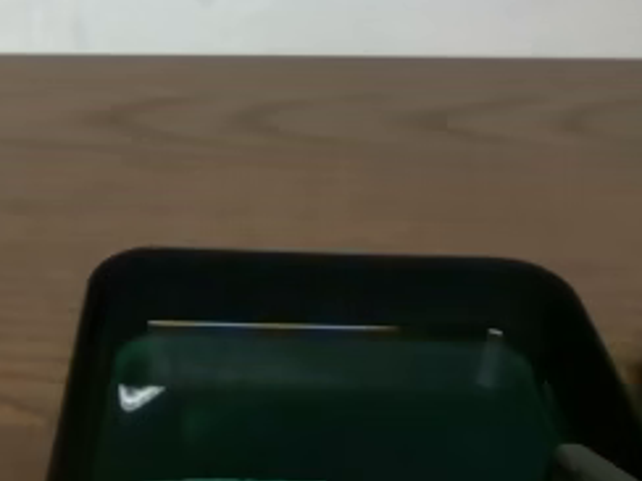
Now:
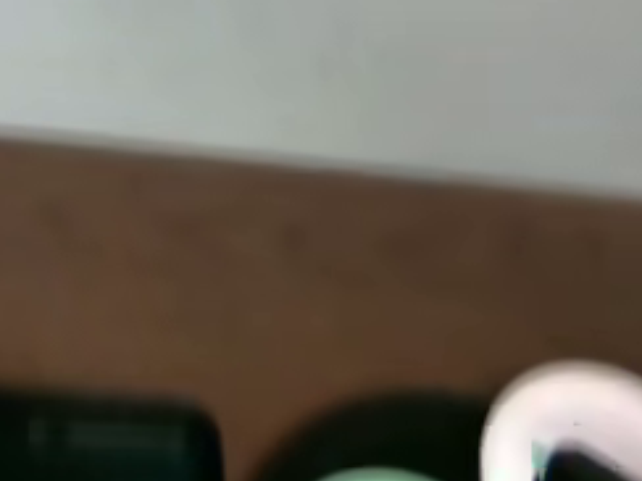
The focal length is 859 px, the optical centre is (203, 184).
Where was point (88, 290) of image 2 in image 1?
[317, 183]
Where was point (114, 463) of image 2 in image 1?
[401, 369]
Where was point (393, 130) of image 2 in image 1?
out of view
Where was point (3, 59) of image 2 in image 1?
out of view
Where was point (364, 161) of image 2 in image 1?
out of view
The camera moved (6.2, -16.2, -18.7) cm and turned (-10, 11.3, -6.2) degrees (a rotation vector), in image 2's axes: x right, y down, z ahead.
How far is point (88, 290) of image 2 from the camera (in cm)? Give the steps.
In image 1: (317, 183)
Lens distortion: small
With the camera's turn undone = (317, 183) rotated by (10, -11.3, 6.2) degrees = (155, 35)
Parallax in y = 35 - 290 = -255 px
Pixels from centre = 35 - 184 = -149 px
Depth = (focal length * move down - pixels from centre * move ahead) / parallax = (859 * (-16.2) - (-149) * (-18.7)) / (-255) = (-13915.8 - 2786.3) / (-255) = -16702.1 / (-255) = 65.5 cm
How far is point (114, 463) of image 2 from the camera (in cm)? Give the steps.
In image 1: (401, 369)
Lens distortion: small
With the camera's turn undone = (401, 369) rotated by (10, -11.3, 6.2) degrees = (214, 224)
Parallax in y = 224 - 463 = -239 px
Pixels from centre = 224 - 184 = 40 px
Depth = (focal length * move down - pixels from centre * move ahead) / parallax = (859 * (-16.2) - 40 * (-18.7)) / (-239) = (-13915.8 - (-748)) / (-239) = -13167.8 / (-239) = 55.1 cm
